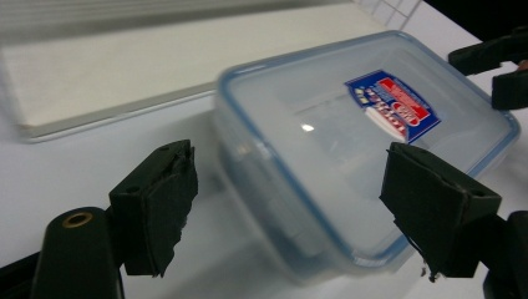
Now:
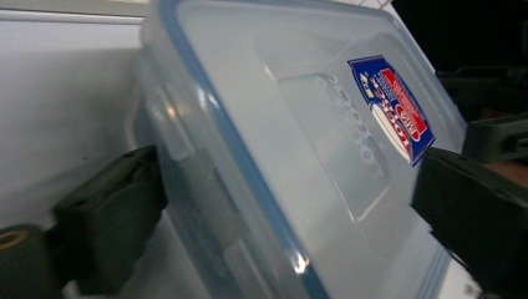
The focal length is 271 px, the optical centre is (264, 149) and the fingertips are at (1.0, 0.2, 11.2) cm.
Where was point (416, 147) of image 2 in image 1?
[413, 130]
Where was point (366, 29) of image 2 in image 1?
[368, 52]
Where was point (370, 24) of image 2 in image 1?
[373, 47]
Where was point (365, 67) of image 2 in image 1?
[362, 83]
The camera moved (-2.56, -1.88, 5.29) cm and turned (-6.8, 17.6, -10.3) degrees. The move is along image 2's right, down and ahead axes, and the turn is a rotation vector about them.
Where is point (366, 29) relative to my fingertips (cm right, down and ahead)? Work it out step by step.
In image 1: (368, 52)
Lens distortion: small
Without the rotation = (368, 52) rotated by (6.8, -17.6, 10.3) degrees = (301, 36)
Shift in x = 301 - 366 = -65 px
Pixels from centre = 301 - 264 = 37 px
Depth = (focal length × move right - pixels from centre × move ahead) / shift = (271 × (-2.56) - 37 × 5.29) / (-65) = (-693.76 - 195.73) / (-65) = -889.49 / (-65) = 13.7 cm
Right of the camera = (x - centre x) × depth / focal length = (366 - 264) × 13.7 / 271 = 5.2 cm
Down from the camera = (y - centre y) × depth / focal length = (29 - 149) × 13.7 / 271 = -6.1 cm
From the fingertips = (right, down, depth) - fingertips = (5.2, -6.1, 13.7) - (1.0, 0.2, 11.2) = (4.2, -6.3, 2.5) cm
Between the fingers? no
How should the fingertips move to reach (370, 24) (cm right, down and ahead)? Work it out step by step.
In image 1: (373, 47)
Lens distortion: small
Without the rotation = (373, 47) rotated by (6.8, -17.6, 10.3) degrees = (306, 32)
Shift in x = 306 - 370 = -64 px
Pixels from centre = 306 - 264 = 42 px
Depth = (focal length × move right - pixels from centre × move ahead) / shift = (271 × (-2.56) - 42 × 5.29) / (-64) = (-693.76 - 222.18) / (-64) = -915.94 / (-64) = 14.3 cm
Right of the camera = (x - centre x) × depth / focal length = (370 - 264) × 14.3 / 271 = 5.6 cm
Down from the camera = (y - centre y) × depth / focal length = (24 - 149) × 14.3 / 271 = -6.6 cm
From the fingertips = (right, down, depth) - fingertips = (5.6, -6.6, 14.3) - (1.0, 0.2, 11.2) = (4.6, -6.8, 3.1) cm
Between the fingers? no
